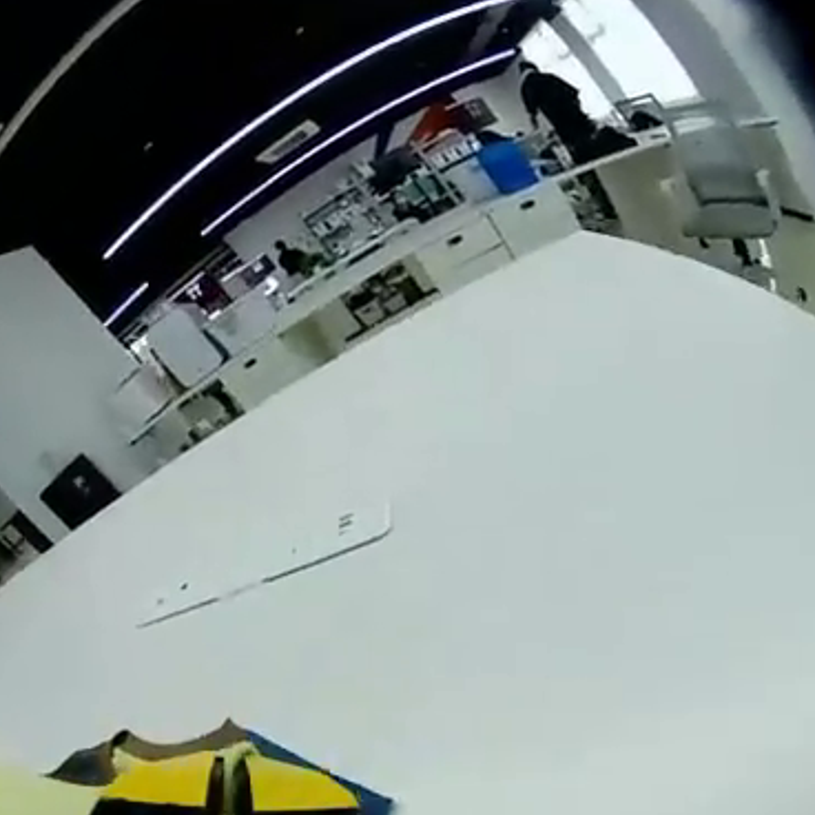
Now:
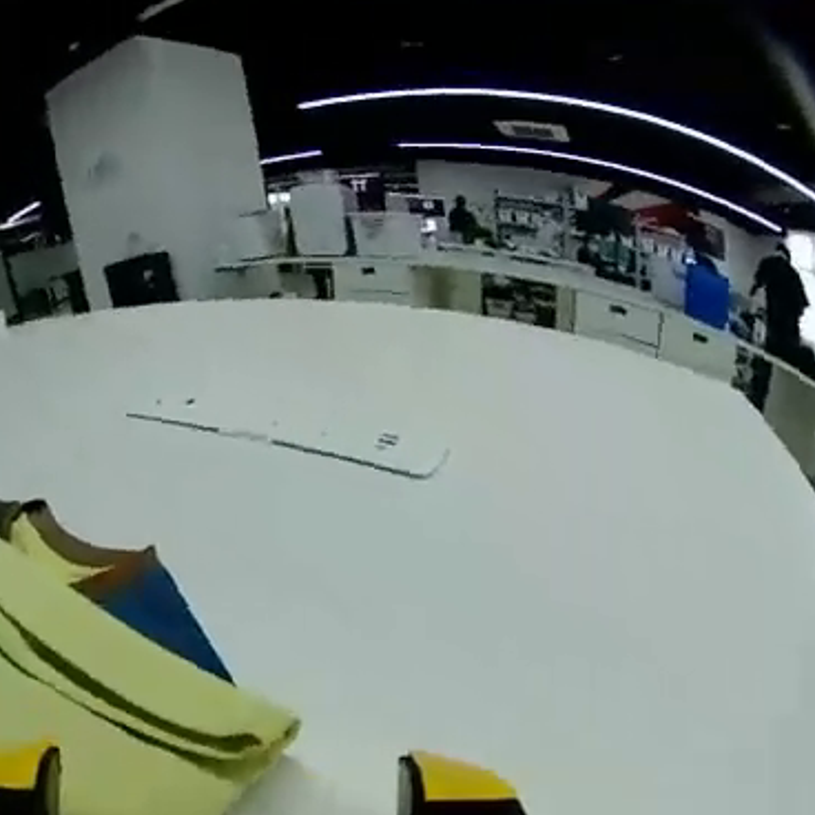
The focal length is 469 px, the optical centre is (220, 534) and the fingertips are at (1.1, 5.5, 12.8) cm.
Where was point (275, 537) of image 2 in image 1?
[310, 656]
